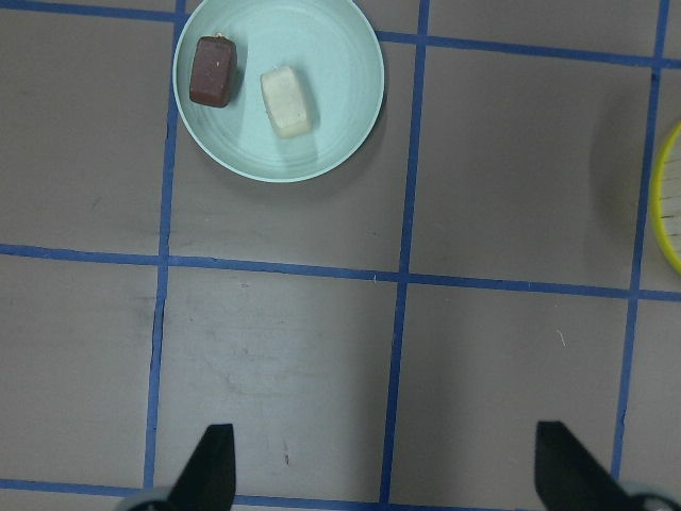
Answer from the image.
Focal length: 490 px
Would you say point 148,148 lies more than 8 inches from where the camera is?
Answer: Yep
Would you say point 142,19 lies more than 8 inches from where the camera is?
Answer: Yep
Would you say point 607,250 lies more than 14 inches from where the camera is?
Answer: Yep
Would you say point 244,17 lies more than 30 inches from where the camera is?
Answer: Nope
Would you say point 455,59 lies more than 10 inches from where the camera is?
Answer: Yep
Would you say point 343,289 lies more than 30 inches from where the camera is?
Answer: Nope
